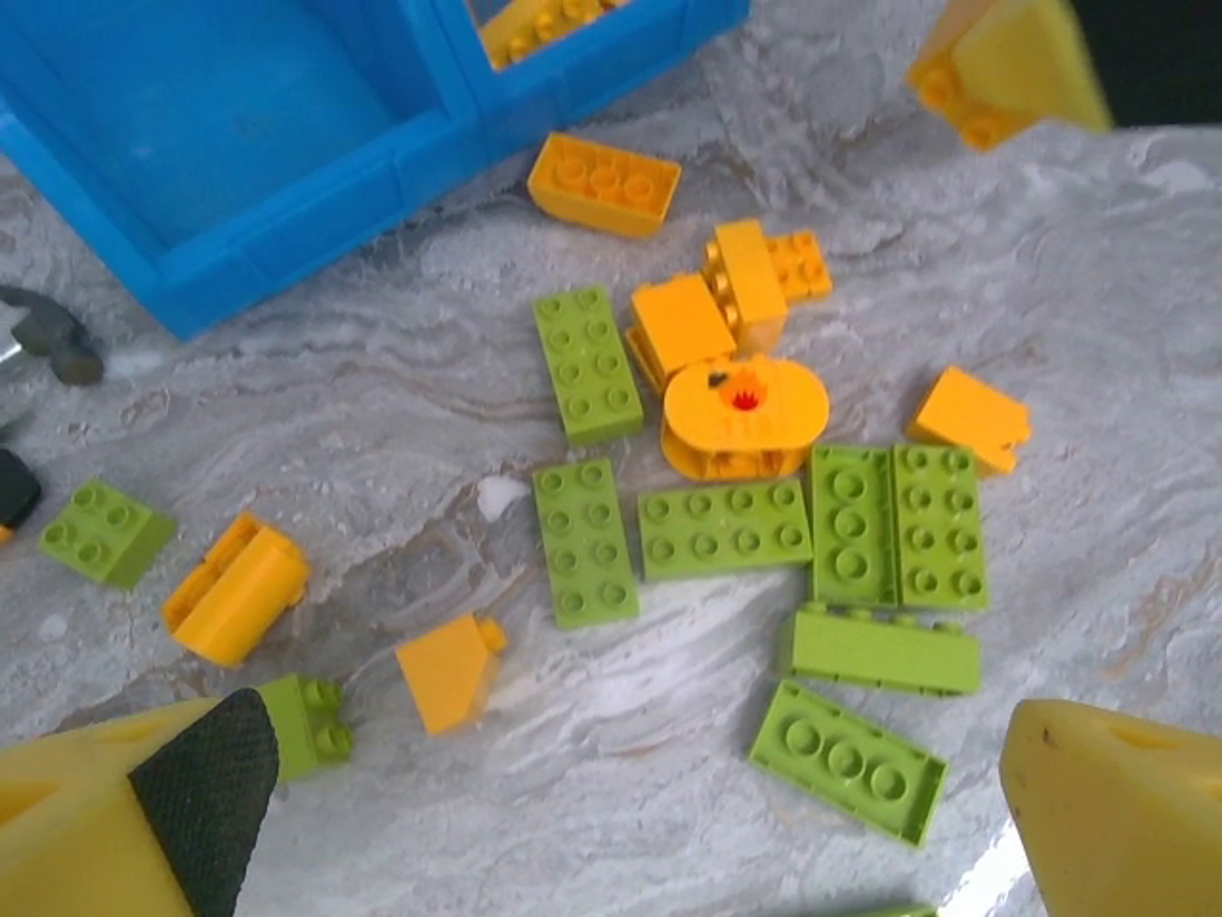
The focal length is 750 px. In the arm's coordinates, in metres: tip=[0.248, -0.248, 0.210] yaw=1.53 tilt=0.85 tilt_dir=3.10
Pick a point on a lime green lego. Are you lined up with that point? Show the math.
Lime green lego: at (107, 535)
Spot straight below the gripper: (630, 765)
Error right in the image ≈ -0.198 m
Error up in the image ≈ 0.078 m
Image right, in the arm's axes = (cos(yaw), sin(yaw)) = (cos(1.53), sin(1.53)) = (0.041, 0.999)
Image up, in the arm's axes = (-sin(yaw), cos(yaw)) = (-0.999, 0.041)
Move = error right × image right + error up × image up = -0.198 × (0.041, 0.999) + 0.078 × (-0.999, 0.041) = (-0.086, -0.195) m
Target = tip + move = (0.248, -0.248) + (-0.086, -0.195) = (0.162, -0.443) m
Distance to move = √((-0.086)² + (-0.195)²) = 0.213 m
Lined up (within 0.02 m)? 0.213 ≥ 0.02, so no
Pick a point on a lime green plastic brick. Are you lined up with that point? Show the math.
Lime green plastic brick: at (812, 744)
Spot straight below the gripper: (630, 765)
Error right in the image ≈ 0.065 m
Error up in the image ≈ 0.007 m
Image right, in the arm's axes = (cos(yaw), sin(yaw)) = (cos(1.53), sin(1.53)) = (0.041, 0.999)
Image up, in the arm's axes = (-sin(yaw), cos(yaw)) = (-0.999, 0.041)
Move = error right × image right + error up × image up = 0.065 × (0.041, 0.999) + 0.007 × (-0.999, 0.041) = (-0.004, 0.065) m
Target = tip + move = (0.248, -0.248) + (-0.004, 0.065) = (0.244, -0.183) m
Distance to move = √((-0.004)² + 0.065²) = 0.065 m
Lined up (within 0.02 m)? 0.065 ≥ 0.02, so no
